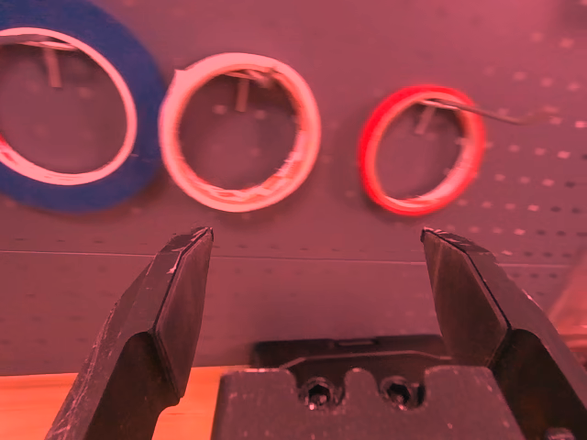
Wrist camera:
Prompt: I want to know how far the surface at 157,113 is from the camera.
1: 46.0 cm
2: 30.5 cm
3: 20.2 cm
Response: 3

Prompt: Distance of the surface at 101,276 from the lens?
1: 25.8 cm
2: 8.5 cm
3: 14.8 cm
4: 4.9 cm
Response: 1

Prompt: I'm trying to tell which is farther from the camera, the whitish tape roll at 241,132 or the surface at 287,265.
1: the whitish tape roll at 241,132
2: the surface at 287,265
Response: 2

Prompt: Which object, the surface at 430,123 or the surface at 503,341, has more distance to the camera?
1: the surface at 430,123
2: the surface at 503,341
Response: 1

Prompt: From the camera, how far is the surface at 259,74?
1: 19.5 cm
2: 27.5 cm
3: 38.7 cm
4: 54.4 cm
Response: 1

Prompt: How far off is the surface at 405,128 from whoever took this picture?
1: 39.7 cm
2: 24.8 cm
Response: 2

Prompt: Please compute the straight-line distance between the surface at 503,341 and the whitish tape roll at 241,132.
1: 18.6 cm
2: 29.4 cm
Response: 1

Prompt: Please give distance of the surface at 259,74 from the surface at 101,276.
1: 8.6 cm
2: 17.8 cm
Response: 2

